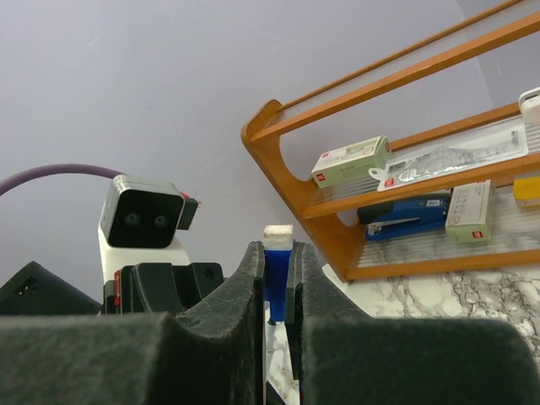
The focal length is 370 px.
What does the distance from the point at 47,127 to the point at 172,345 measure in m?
0.613

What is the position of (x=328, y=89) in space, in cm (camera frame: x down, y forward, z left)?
(-14.9, 48.1, -7.8)

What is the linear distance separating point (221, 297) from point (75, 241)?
594mm

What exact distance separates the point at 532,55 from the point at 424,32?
184mm

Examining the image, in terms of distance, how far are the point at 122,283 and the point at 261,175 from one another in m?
0.451

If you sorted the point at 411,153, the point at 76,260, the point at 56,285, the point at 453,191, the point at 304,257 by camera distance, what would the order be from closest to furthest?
the point at 304,257, the point at 56,285, the point at 411,153, the point at 453,191, the point at 76,260

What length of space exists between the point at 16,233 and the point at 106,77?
272 mm

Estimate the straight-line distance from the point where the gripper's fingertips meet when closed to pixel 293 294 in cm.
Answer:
5.7

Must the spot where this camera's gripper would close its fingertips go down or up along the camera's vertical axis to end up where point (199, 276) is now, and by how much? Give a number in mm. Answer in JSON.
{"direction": "down", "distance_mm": 26}

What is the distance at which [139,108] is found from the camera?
0.571 m

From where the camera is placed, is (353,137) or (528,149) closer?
(528,149)

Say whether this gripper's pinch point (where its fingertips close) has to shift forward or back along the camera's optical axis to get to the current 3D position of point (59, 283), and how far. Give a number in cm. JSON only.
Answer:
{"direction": "forward", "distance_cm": 11.8}

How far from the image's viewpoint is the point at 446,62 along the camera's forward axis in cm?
32.0

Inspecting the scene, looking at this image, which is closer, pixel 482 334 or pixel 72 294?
pixel 482 334

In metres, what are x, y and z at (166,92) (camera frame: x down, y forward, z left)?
(-0.168, 0.573, 0.156)

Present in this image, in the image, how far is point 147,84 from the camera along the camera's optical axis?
56.4 centimetres

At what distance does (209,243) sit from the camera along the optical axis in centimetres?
66.0

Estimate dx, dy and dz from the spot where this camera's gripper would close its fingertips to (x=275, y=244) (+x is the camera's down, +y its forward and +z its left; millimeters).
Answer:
(-4, -14, 4)

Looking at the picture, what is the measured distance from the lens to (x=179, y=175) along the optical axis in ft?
2.012

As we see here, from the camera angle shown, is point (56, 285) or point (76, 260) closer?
point (56, 285)

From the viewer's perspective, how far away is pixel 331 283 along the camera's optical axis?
0.099 meters

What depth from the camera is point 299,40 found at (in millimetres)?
595

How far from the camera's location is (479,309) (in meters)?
0.426

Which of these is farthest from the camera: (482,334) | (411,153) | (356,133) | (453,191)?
(356,133)

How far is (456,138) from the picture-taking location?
1.522 ft

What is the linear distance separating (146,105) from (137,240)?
1.273ft

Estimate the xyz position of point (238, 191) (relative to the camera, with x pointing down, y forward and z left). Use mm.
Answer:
(-18, 645, 54)
